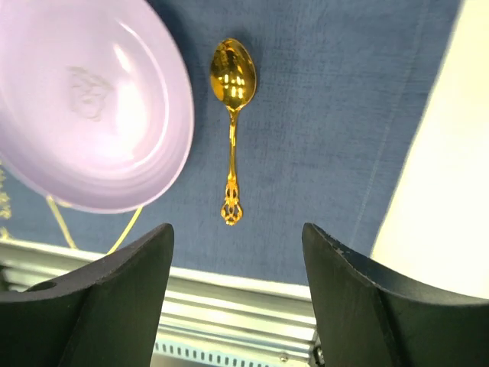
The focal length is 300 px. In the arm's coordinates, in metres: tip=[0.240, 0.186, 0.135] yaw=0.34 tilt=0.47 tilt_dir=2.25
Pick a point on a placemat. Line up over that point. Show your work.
Placemat: at (347, 66)
Going straight down, the gripper lands at: (261, 152)
Error right in the image ≈ 0.059 m
Error up in the image ≈ 0.069 m
Image right, in the arm's axes = (cos(yaw), sin(yaw)) = (cos(0.34), sin(0.34)) = (0.943, 0.333)
Image up, in the arm's axes = (-sin(yaw), cos(yaw)) = (-0.333, 0.943)
Move = error right × image right + error up × image up = 0.059 × (0.943, 0.333) + 0.069 × (-0.333, 0.943) = (0.033, 0.085) m
New position = tip + move = (0.240, 0.186) + (0.033, 0.085) = (0.273, 0.271) m
Length of the move = √(0.033² + 0.085²) = 0.091 m
Lined up to begin with (within 0.02 m)? 0.091 ≥ 0.02, so no
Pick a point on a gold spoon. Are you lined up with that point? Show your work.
Gold spoon: at (233, 74)
Going straight down, the gripper lands at: (261, 152)
Error right in the image ≈ -0.020 m
Error up in the image ≈ 0.063 m
Image right, in the arm's axes = (cos(yaw), sin(yaw)) = (cos(0.34), sin(0.34)) = (0.943, 0.333)
Image up, in the arm's axes = (-sin(yaw), cos(yaw)) = (-0.333, 0.943)
Move = error right × image right + error up × image up = -0.020 × (0.943, 0.333) + 0.063 × (-0.333, 0.943) = (-0.040, 0.053) m
New position = tip + move = (0.240, 0.186) + (-0.040, 0.053) = (0.200, 0.239) m
Length of the move = √((-0.040)² + 0.053²) = 0.066 m
Lined up (within 0.02 m)? 0.066 ≥ 0.02, so no
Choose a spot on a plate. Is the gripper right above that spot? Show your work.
Plate: at (97, 103)
Going straight down, the gripper lands at: (261, 152)
Error right in the image ≈ -0.142 m
Error up in the image ≈ 0.036 m
Image right, in the arm's axes = (cos(yaw), sin(yaw)) = (cos(0.34), sin(0.34)) = (0.943, 0.333)
Image up, in the arm's axes = (-sin(yaw), cos(yaw)) = (-0.333, 0.943)
Move = error right × image right + error up × image up = -0.142 × (0.943, 0.333) + 0.036 × (-0.333, 0.943) = (-0.146, -0.013) m
New position = tip + move = (0.240, 0.186) + (-0.146, -0.013) = (0.094, 0.173) m
Length of the move = √((-0.146)² + (-0.013)²) = 0.147 m
Lined up (within 0.02 m)? 0.147 ≥ 0.02, so no
